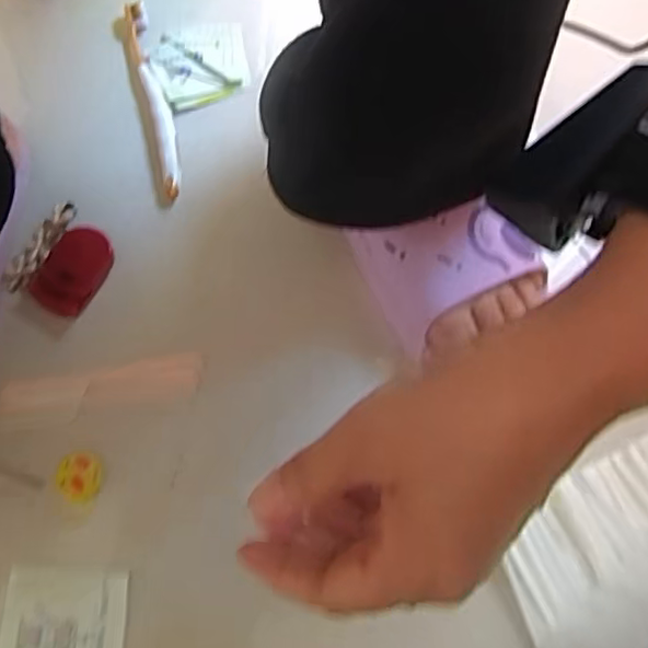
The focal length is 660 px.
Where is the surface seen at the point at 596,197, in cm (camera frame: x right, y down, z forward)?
(8.6, -4.4, 23.6)

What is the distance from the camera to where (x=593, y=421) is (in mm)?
218

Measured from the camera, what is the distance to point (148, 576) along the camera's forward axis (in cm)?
33.7

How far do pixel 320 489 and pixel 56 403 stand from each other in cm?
18.5

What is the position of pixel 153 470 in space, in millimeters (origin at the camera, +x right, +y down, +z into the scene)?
(-94, 76, 355)

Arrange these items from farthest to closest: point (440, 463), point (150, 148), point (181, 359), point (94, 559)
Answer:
1. point (150, 148)
2. point (181, 359)
3. point (94, 559)
4. point (440, 463)

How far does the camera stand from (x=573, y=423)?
21.5 centimetres

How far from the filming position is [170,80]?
1.506ft

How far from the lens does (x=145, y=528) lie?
344 mm

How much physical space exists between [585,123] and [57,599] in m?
0.311

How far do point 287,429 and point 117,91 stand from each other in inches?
14.16

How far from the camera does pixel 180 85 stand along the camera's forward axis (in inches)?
18.16

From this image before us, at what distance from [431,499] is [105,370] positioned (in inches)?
8.71

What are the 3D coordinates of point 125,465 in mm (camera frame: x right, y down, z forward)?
(-108, 74, 351)

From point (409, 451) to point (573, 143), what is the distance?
0.396 ft

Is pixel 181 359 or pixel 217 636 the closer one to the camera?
pixel 217 636

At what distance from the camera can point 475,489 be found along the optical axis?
8.42 inches

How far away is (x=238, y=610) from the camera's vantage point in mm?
344

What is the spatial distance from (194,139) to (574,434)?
12.82 inches

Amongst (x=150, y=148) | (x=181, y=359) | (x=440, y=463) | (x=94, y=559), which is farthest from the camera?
(x=150, y=148)

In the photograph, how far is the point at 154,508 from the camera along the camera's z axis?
0.349m

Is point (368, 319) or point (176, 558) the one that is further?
point (368, 319)

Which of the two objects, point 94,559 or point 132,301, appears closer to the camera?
point 94,559
